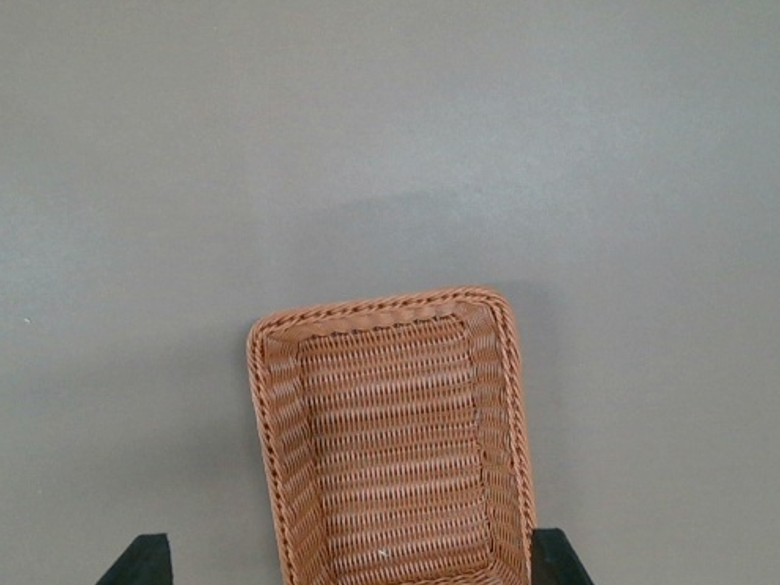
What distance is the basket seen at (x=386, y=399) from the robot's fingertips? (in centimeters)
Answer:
44 centimetres
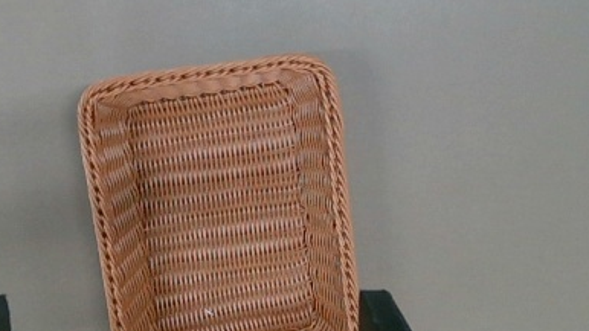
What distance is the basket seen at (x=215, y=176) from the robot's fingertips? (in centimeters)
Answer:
45 centimetres
